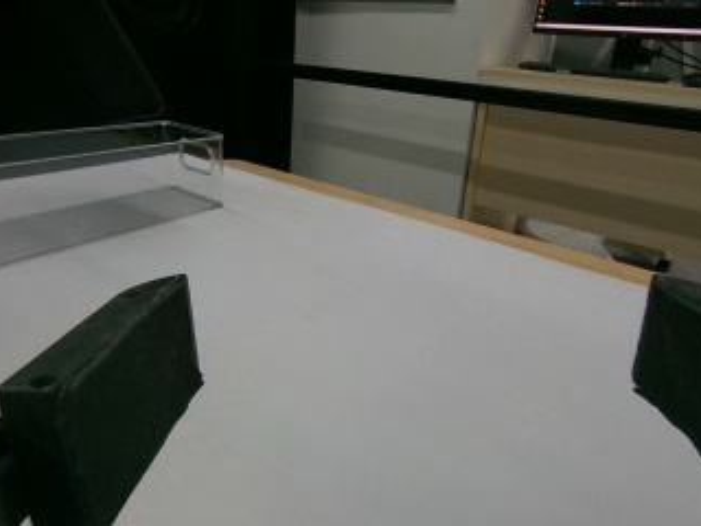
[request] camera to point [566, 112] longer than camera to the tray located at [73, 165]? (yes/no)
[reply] Yes
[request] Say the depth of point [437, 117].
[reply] Approximately 151.0cm
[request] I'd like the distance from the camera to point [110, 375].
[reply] Approximately 6.8cm
